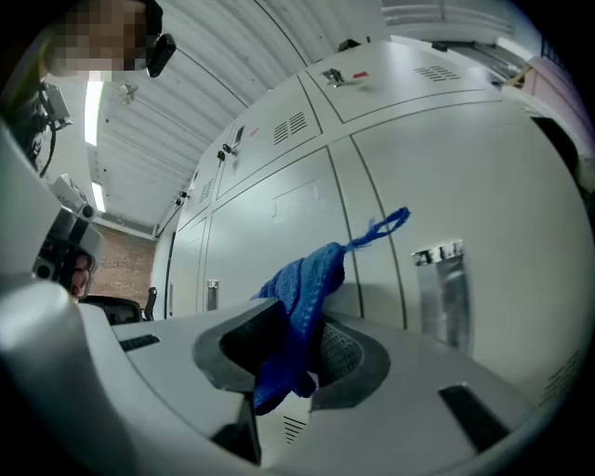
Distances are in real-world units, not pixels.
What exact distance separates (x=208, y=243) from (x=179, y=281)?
18.9 cm

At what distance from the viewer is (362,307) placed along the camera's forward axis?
0.10m

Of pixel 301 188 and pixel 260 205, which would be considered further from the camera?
pixel 260 205

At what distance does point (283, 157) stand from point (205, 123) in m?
1.85

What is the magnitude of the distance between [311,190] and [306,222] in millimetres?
39

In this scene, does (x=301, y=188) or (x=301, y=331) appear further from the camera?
(x=301, y=188)

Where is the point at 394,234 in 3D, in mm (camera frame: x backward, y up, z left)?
(-98, -1, -78)

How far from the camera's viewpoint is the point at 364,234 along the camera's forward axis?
0.365 feet

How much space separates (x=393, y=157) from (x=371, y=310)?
0.14 meters

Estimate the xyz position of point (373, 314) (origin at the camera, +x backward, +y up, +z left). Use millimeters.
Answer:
(-91, -62, -59)

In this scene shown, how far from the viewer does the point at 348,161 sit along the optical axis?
138 millimetres

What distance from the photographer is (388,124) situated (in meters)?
0.12

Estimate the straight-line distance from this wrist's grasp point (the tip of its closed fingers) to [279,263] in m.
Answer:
0.05

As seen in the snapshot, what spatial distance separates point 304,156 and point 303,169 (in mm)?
23

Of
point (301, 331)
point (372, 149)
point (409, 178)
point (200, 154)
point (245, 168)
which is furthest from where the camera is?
point (200, 154)

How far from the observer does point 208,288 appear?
217mm

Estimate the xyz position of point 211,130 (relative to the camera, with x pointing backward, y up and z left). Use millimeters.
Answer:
(-1318, 1247, 1026)

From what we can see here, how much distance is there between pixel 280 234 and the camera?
0.526 ft

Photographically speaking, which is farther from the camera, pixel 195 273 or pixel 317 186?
pixel 195 273

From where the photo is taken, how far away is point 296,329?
0.08 metres

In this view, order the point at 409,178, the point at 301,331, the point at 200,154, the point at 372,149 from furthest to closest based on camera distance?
the point at 200,154 → the point at 372,149 → the point at 409,178 → the point at 301,331

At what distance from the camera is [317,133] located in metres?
0.17

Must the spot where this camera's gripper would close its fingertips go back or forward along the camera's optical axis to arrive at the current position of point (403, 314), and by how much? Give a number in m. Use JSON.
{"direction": "back", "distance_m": 0.027}

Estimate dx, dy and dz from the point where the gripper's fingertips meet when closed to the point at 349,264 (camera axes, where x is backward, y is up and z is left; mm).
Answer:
(-5, 27, -51)

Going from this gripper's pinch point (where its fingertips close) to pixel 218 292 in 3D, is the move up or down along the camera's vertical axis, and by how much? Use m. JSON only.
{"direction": "down", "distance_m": 0.040}

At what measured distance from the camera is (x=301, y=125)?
0.659ft

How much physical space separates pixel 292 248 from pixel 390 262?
0.304 feet
